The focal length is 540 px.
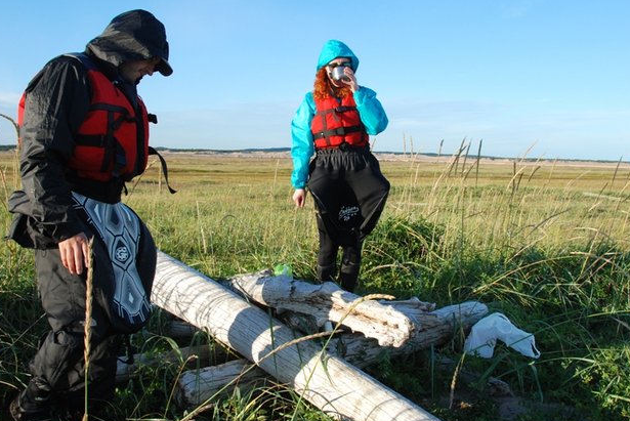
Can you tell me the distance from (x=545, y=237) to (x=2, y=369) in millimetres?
4932

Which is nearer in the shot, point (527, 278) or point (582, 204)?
point (527, 278)

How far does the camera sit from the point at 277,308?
3353 millimetres

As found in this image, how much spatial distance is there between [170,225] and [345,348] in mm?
5150

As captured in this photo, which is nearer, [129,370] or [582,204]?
[129,370]

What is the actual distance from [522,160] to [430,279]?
1.80 meters

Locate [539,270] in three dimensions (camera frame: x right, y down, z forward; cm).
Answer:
(207, 56, 503)

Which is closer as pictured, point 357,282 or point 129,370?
point 129,370

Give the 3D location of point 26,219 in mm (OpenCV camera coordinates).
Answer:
(-1311, 42, 2388)

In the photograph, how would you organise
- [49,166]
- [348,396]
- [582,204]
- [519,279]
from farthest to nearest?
[582,204]
[519,279]
[348,396]
[49,166]

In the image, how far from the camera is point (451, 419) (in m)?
3.02

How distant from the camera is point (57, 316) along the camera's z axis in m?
2.41

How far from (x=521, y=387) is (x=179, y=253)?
3836mm

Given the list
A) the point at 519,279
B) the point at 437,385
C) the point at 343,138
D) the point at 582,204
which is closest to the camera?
the point at 437,385

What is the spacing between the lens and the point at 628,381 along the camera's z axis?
3.42 m

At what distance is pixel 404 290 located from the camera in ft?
15.5

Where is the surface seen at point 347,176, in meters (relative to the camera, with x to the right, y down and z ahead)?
(0.25, -0.26, 4.17)

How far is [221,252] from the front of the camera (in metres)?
6.11

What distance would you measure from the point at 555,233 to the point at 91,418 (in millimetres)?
5322

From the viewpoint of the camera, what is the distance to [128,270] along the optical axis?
2615 millimetres

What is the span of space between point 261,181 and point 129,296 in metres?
31.6

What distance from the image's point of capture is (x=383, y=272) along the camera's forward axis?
510cm

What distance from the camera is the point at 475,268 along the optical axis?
194 inches
